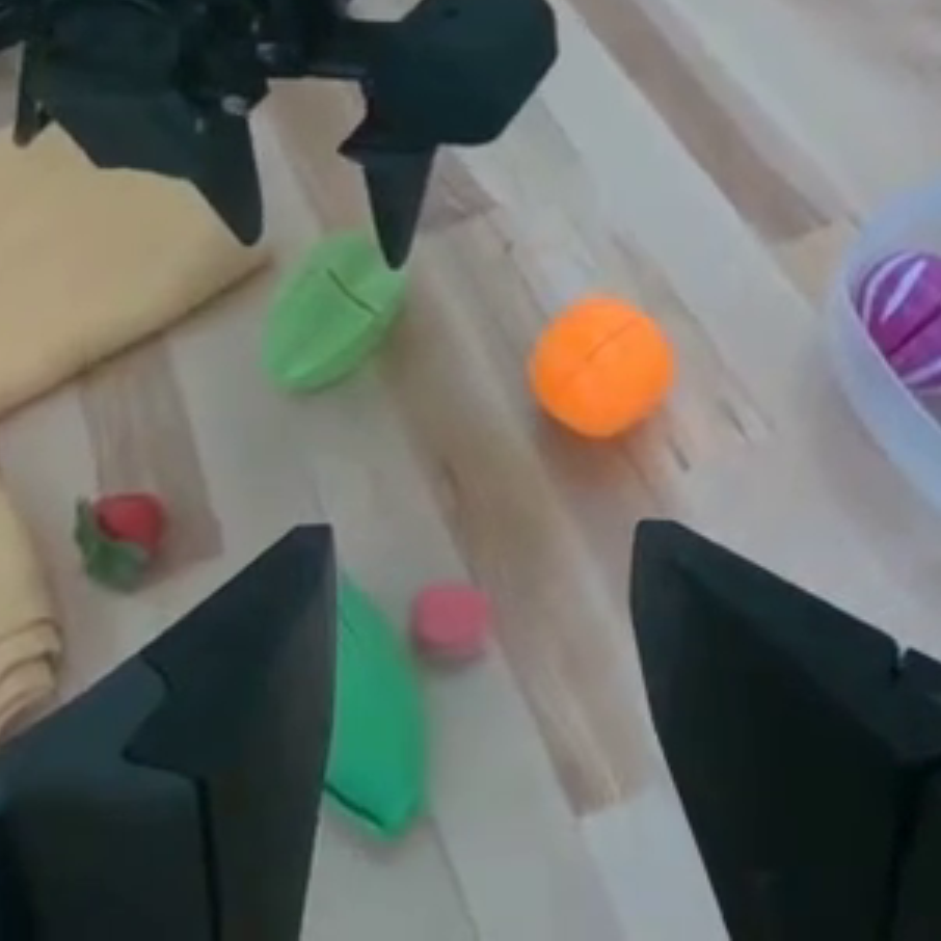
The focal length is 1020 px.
| width across the orange toy fruit @ (x=606, y=366) | 2.0 inches |
